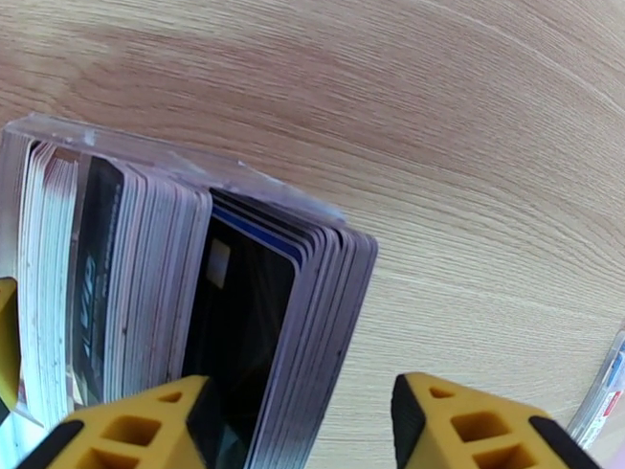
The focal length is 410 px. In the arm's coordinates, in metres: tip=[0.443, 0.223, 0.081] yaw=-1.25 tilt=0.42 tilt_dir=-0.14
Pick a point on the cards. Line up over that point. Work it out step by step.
Cards: pixel (235, 316)
Where the gripper would land: (310, 394)
Error right in the image: about -0.016 m
Error up in the image: about 0.023 m
Image right, in the arm's axes = (cos(yaw), sin(yaw)) = (cos(-1.25), sin(-1.25)) = (0.315, -0.949)
Image up, in the arm's axes = (-sin(yaw), cos(yaw)) = (0.949, 0.315)
Move = error right * image right + error up * image up = -0.016 * (0.315, -0.949) + 0.023 * (0.949, 0.315) = (0.017, 0.022) m
New position = tip + move = (0.443, 0.223) + (0.017, 0.022) = (0.460, 0.245) m
Distance to move = sqrt(0.017^2 + 0.022^2) = 0.028 m
Lined up to begin with (within 0.02 m)? 0.028 >= 0.02, so no
